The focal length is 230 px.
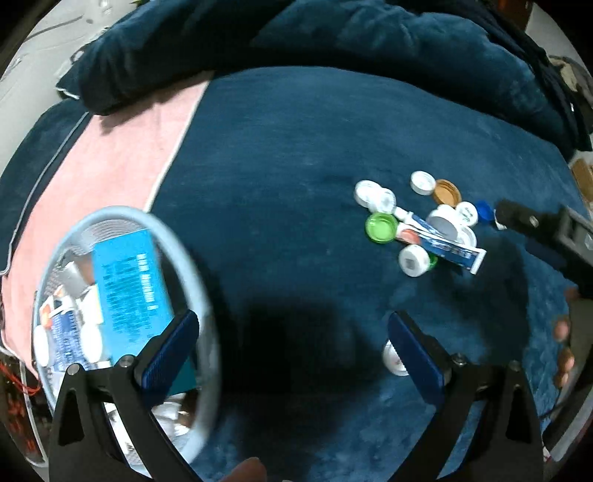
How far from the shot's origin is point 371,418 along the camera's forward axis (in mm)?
154

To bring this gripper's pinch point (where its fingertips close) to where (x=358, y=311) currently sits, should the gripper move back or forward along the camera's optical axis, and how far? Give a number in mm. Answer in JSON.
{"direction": "forward", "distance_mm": 64}

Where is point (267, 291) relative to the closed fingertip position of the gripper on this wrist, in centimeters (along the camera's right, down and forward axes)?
(-2.6, 0.6, 7.7)

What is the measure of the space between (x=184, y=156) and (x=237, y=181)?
0.365 feet

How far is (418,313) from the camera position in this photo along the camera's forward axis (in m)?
0.19

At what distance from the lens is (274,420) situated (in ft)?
0.52

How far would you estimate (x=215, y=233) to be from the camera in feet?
0.77

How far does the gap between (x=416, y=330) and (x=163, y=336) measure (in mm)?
109

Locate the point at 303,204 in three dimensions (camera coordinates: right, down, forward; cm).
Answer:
(0.8, -4.6, 24.2)

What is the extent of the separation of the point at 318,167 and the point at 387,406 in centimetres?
26.7

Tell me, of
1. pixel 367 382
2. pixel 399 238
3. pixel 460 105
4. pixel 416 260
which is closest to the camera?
pixel 367 382

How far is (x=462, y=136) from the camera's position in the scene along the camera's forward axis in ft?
0.92

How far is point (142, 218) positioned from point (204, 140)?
0.19 metres

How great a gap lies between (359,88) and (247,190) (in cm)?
29.2

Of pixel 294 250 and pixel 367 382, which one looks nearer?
pixel 367 382

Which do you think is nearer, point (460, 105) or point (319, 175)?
point (319, 175)

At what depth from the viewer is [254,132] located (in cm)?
29.5

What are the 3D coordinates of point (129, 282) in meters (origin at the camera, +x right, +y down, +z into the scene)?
(-0.119, 0.025, 0.131)

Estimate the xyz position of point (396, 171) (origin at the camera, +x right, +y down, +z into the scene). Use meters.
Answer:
(0.125, -0.095, 0.255)

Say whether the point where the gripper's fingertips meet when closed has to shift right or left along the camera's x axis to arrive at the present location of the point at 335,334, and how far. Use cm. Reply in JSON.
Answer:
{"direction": "right", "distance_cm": 3.5}

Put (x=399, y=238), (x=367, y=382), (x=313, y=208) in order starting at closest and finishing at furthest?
(x=367, y=382), (x=399, y=238), (x=313, y=208)

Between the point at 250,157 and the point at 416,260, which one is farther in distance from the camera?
the point at 250,157

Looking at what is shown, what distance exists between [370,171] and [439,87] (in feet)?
1.04

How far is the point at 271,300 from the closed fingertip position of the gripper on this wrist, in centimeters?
7.8

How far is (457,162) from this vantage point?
259 mm

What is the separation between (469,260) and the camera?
17.7cm

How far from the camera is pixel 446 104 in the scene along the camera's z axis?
31.5cm
